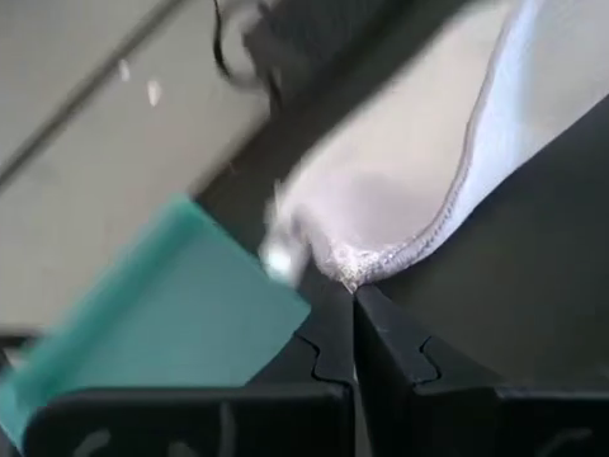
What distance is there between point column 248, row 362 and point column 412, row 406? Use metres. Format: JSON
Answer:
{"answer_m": 0.363}
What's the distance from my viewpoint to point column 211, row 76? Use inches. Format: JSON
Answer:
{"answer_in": 59.4}
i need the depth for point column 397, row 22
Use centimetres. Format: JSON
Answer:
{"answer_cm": 47.3}
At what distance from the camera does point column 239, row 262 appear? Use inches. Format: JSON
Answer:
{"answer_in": 16.8}
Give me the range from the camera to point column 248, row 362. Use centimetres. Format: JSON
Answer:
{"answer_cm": 39.8}
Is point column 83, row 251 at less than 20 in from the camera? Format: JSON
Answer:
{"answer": false}
